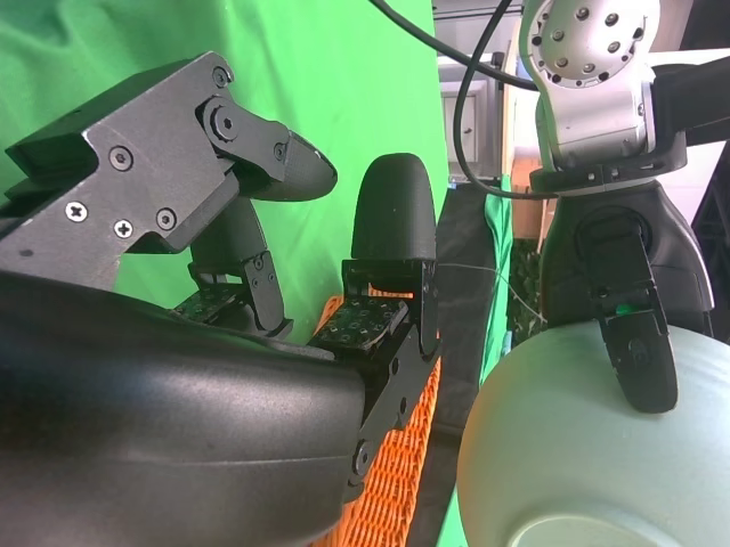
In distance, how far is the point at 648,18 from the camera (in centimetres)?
18.1

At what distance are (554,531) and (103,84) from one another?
0.267 meters

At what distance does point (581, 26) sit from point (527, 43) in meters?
0.026

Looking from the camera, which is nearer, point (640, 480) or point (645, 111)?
point (640, 480)

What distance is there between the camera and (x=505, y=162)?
7.674 feet

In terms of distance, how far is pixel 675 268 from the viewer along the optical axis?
0.231m

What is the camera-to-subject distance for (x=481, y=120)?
2.311 m

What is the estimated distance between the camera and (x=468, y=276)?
115.9 cm

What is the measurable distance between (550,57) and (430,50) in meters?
0.561

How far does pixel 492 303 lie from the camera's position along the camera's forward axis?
1.102m

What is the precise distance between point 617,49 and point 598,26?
13 mm

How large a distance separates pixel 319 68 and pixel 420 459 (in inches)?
14.53

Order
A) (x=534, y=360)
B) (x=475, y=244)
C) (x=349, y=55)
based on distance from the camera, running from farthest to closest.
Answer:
(x=475, y=244) → (x=349, y=55) → (x=534, y=360)

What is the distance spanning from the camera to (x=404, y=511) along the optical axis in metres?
0.401

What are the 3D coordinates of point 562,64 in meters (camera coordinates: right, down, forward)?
(0.091, -0.099, 0.208)

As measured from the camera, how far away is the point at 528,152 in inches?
104.82

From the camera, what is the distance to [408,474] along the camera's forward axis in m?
0.423

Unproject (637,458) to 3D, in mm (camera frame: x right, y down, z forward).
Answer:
(109, 77, 180)

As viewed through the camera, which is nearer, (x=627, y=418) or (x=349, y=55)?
(x=627, y=418)

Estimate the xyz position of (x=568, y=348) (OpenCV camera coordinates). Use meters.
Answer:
(0.104, 0.040, 0.232)

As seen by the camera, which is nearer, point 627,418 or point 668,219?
point 627,418

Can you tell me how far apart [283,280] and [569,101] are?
0.722 feet

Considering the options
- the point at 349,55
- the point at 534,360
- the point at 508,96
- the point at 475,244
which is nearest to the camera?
the point at 534,360
